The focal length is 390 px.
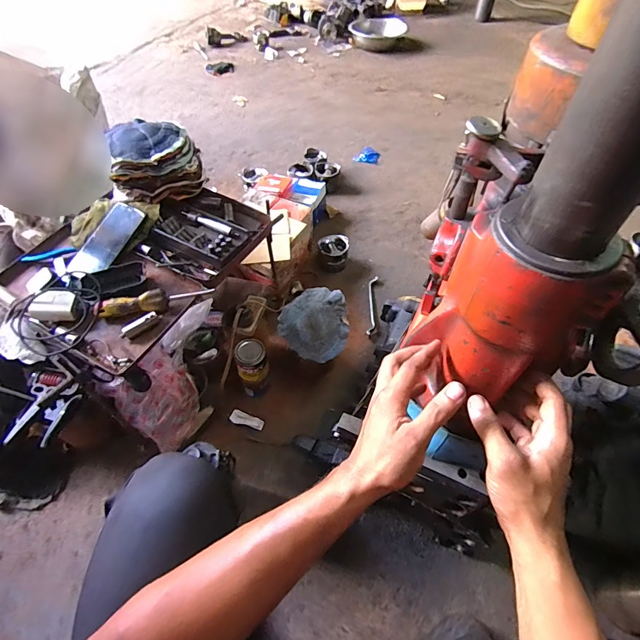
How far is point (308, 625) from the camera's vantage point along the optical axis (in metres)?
0.687

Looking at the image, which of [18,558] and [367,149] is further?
[367,149]

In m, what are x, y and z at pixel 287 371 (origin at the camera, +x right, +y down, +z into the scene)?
(-0.085, 0.135, 1.007)

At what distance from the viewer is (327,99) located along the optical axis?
1.899 metres

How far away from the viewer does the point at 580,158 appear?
0.228 metres

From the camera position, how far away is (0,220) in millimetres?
927

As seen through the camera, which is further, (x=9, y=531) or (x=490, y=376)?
(x=9, y=531)

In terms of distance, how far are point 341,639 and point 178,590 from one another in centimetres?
51.3

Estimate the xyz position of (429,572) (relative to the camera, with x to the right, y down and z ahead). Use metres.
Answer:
(0.207, 0.477, 0.728)

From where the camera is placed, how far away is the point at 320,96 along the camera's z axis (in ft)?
6.314

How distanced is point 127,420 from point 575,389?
1039 millimetres

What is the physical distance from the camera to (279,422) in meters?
0.922

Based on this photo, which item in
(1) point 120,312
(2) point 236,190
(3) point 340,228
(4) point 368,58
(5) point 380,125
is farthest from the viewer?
(4) point 368,58

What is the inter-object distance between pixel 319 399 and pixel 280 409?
100 mm

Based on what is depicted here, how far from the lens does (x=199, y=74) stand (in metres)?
2.018

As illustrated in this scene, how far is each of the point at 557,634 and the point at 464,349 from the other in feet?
0.739

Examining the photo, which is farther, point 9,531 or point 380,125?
point 380,125

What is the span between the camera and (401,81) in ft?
6.676

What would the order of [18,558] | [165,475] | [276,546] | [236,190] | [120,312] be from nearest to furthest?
[276,546]
[165,475]
[120,312]
[18,558]
[236,190]

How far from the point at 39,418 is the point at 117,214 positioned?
432 millimetres

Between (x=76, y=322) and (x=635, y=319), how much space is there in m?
0.741

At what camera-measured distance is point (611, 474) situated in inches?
28.93

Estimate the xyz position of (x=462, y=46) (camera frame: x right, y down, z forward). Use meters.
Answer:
(0.850, -1.629, 2.303)
